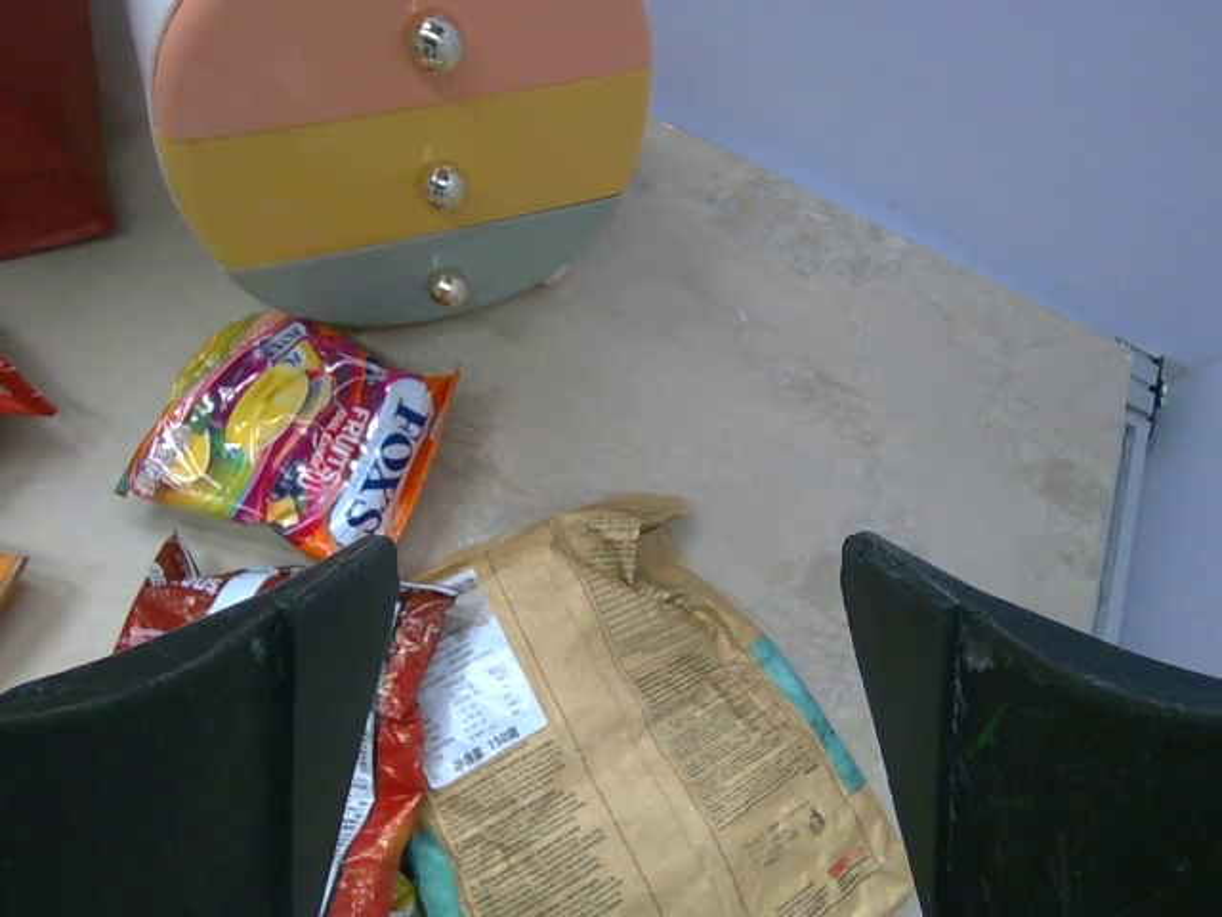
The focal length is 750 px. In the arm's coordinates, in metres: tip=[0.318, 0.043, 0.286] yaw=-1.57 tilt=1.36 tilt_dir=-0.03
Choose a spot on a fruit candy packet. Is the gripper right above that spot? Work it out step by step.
Fruit candy packet: pixel (287, 430)
Where the gripper would land: (547, 714)
Error right in the image ≈ -0.144 m
Error up in the image ≈ 0.141 m
Image right, in the arm's axes = (cos(yaw), sin(yaw)) = (cos(-1.57), sin(-1.57)) = (0.001, -1.000)
Image up, in the arm's axes = (-sin(yaw), cos(yaw)) = (1.000, 0.001)
Move = error right × image right + error up × image up = -0.144 × (0.001, -1.000) + 0.141 × (1.000, 0.001) = (0.141, 0.144) m
Target = tip + move = (0.318, 0.043) + (0.141, 0.144) = (0.459, 0.187) m
Length of the move = √(0.141² + 0.144²) = 0.202 m
Lined up (within 0.02 m)? 0.202 ≥ 0.02, so no
